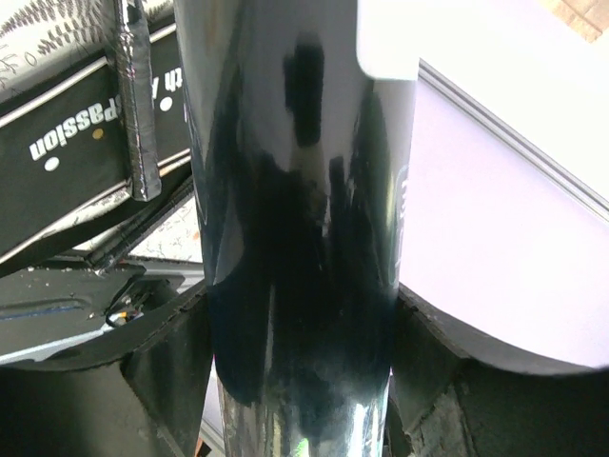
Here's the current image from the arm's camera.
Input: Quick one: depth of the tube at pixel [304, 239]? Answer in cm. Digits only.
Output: 8
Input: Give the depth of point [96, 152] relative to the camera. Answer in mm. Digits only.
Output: 284
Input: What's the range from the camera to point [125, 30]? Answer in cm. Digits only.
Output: 21
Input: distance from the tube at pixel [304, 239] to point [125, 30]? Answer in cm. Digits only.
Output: 20
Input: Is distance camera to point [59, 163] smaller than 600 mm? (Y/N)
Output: Y
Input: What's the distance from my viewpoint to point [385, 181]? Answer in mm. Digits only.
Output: 86
